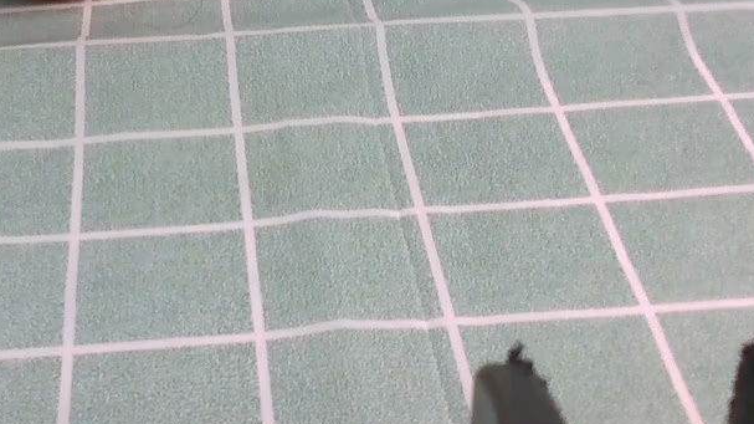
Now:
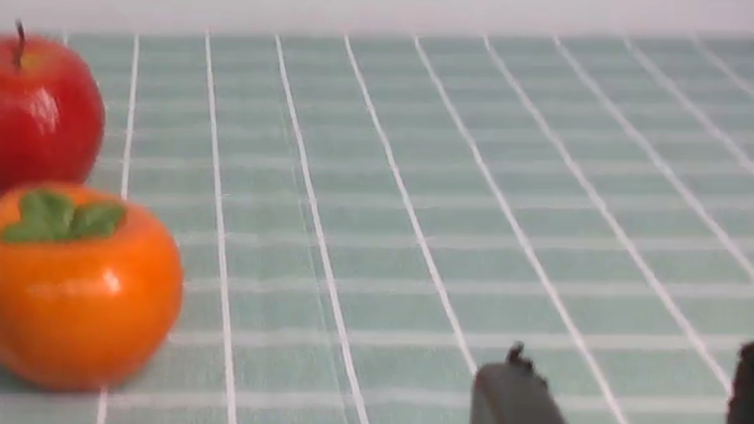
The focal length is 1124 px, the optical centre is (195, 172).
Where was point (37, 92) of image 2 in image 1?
out of view
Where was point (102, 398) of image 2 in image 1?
[87, 2]
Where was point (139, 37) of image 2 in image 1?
out of view
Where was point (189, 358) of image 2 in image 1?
out of view
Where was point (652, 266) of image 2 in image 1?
out of view
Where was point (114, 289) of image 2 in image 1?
out of view
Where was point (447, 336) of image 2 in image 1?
out of view
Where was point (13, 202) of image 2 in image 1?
out of view
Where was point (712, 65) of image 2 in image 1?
out of view
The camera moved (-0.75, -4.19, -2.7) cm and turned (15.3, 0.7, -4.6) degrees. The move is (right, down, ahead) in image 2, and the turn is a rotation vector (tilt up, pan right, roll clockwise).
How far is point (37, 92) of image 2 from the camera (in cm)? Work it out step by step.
In image 1: out of view, so can't triangulate
Estimated depth ≈ 51.8 cm
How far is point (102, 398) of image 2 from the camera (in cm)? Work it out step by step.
In image 1: (87, 2)
Lens distortion: small
Without the rotation = (87, 2) rotated by (-15.3, -0.7, 4.6) degrees = (76, 295)
Shift in y = 295 - 398 = -103 px
Pixels from centre = 295 - 172 = 123 px
Depth = (focal length × move down - pixels from centre × move ahead) / shift = (1124 × (-4.19) - 123 × (-2.7)) / (-103) = (-4709.56 - (-332.1)) / (-103) = -4377.46 / (-103) = 42.5 cm
